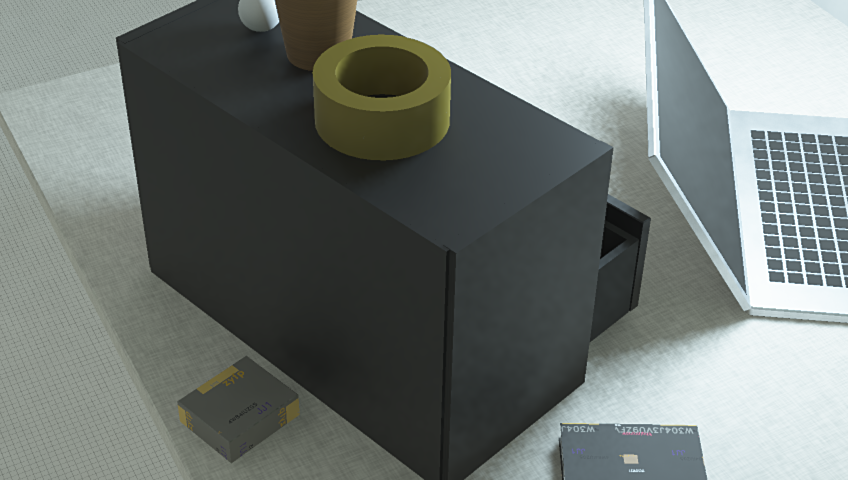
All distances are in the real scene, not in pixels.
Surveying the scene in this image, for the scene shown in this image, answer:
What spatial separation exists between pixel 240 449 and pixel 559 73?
70.4 centimetres

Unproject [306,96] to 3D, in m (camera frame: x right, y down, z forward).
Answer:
(-0.100, -0.123, 1.210)

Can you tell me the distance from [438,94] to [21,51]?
6.428ft

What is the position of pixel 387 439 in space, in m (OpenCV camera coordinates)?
(-0.032, 0.177, 1.257)

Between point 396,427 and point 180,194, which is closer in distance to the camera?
point 396,427

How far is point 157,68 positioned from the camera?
1.241 metres

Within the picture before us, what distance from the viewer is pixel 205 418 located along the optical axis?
4.125 ft

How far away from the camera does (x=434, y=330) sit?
44.05 inches

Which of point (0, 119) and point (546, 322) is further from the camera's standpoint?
point (0, 119)

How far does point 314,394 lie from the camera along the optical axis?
4.320ft

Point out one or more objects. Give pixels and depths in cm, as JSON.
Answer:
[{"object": "laptop", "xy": [750, 182], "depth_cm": 155.7}]

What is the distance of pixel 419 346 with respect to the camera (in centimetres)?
114.6

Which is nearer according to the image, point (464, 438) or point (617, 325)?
point (464, 438)

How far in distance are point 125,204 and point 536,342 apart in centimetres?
53.7

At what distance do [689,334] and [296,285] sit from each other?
403mm

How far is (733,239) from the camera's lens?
4.722ft

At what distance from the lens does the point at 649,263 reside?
4.819ft

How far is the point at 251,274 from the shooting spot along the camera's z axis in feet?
4.248
